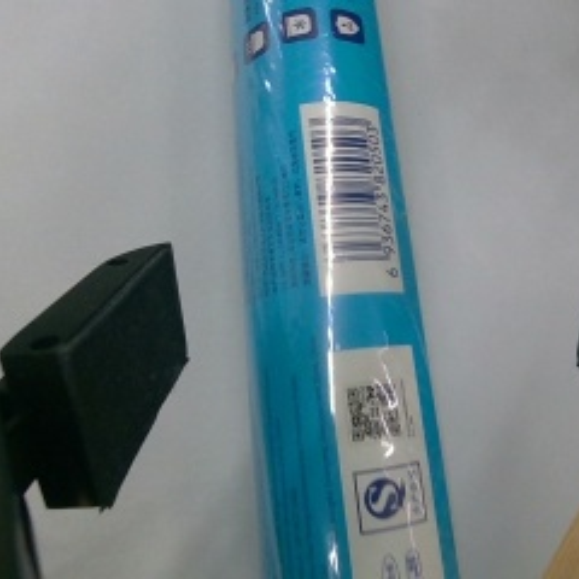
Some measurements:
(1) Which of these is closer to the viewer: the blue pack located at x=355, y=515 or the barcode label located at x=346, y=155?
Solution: The blue pack.
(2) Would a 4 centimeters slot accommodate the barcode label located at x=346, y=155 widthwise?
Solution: Yes.
